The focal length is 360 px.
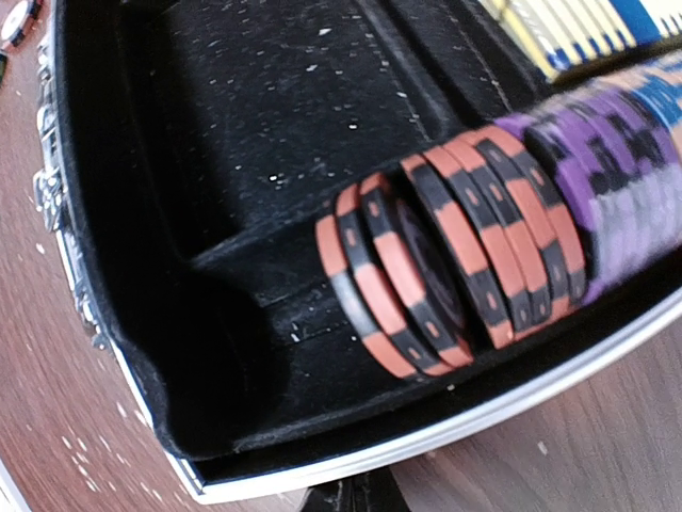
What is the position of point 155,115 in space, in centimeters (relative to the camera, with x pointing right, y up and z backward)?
(-5.8, 4.2, -9.3)

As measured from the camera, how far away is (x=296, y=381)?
0.267ft

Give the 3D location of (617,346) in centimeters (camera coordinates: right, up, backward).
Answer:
(4.7, -1.6, -4.9)

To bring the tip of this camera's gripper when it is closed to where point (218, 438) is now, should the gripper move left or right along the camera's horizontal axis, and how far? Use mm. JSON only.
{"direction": "left", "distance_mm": 29}

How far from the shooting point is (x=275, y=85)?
0.092 metres

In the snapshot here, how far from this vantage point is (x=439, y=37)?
0.268 feet

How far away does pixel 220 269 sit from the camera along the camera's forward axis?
80 millimetres

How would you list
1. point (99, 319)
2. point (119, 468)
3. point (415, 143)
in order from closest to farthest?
point (99, 319), point (415, 143), point (119, 468)

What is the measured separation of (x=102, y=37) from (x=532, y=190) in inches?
5.09

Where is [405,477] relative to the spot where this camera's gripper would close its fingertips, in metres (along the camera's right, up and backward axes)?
(0.016, -0.012, 0.000)

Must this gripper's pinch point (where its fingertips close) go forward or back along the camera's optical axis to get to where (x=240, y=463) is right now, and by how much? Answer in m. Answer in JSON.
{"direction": "back", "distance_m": 0.024}

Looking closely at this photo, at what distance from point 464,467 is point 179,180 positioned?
0.384 ft

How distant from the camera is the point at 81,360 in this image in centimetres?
11.1

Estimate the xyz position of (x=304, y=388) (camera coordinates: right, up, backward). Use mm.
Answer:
(-10, -31, -80)

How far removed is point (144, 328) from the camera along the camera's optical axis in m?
0.068

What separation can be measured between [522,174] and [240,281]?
65 millimetres

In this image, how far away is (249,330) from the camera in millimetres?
87

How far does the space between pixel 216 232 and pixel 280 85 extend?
4.4 centimetres

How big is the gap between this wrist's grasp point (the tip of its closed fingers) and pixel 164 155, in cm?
9.9

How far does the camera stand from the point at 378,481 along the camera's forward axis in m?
0.066

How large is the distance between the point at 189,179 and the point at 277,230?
40 millimetres

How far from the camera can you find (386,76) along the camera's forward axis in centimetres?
8.6

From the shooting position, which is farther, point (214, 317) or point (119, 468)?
point (119, 468)

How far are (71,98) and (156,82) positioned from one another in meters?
0.031

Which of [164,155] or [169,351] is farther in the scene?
[164,155]

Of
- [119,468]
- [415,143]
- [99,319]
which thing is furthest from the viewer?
[119,468]
